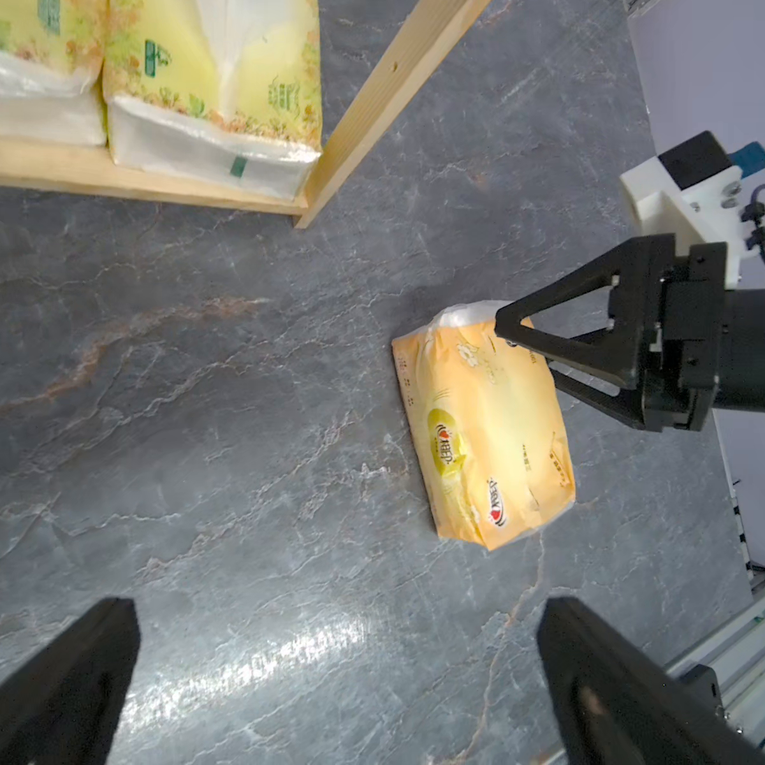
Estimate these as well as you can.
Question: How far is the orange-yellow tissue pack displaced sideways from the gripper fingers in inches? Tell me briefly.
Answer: Measured left/right from the fingertips, the orange-yellow tissue pack sits 3.6 inches right.

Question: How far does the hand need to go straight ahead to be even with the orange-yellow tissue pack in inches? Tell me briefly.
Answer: To be level with the orange-yellow tissue pack, the gripper must still advance 6.4 inches.

